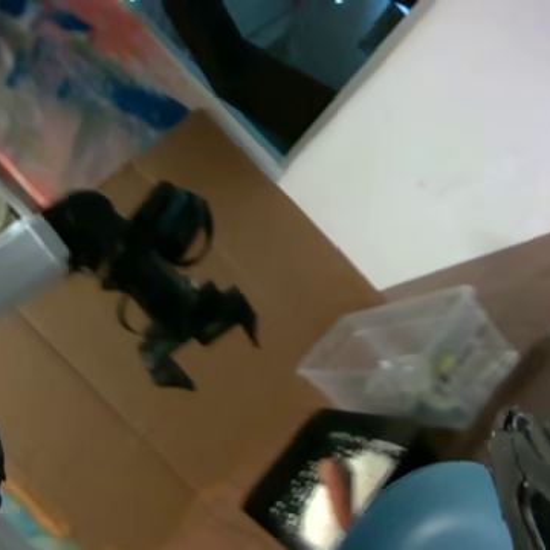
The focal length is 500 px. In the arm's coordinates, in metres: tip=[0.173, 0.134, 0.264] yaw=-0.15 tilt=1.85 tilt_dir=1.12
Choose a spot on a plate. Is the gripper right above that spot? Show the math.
Plate: at (440, 512)
Going straight down, the gripper lands: below the picture
Gap right in the picture ≈ -0.001 m
Gap up in the picture ≈ 0.316 m
Picture right, in the arm's axes = (cos(yaw), sin(yaw)) = (cos(-0.15), sin(-0.15)) = (0.989, -0.149)
Picture up, in the arm's axes = (-sin(yaw), cos(yaw)) = (0.149, 0.989)
Move = gap right × picture right + gap up × picture up = -0.001 × (0.989, -0.149) + 0.316 × (0.149, 0.989) = (0.046, 0.313) m
Target = tip + move = (0.173, 0.134) + (0.046, 0.313) = (0.219, 0.447) m
Length of the move = √(0.046² + 0.313²) = 0.316 m
Lined up (within 0.02 m)? 0.316 ≥ 0.02, so no
